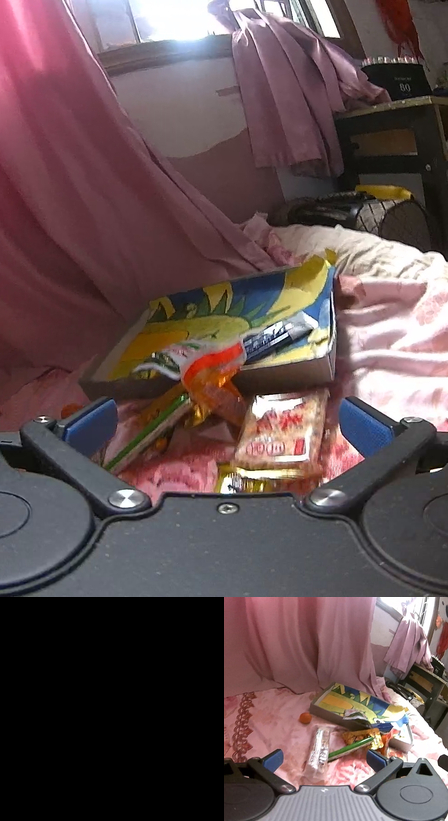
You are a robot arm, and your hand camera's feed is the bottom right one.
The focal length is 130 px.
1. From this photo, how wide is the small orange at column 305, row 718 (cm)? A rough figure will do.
4
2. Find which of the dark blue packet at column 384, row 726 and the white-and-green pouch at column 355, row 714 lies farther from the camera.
dark blue packet
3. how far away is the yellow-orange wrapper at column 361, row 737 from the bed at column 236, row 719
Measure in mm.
342
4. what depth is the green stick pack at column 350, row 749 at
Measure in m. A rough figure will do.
0.30
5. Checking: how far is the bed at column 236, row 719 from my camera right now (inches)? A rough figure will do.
11
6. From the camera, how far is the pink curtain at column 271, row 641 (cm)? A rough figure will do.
39
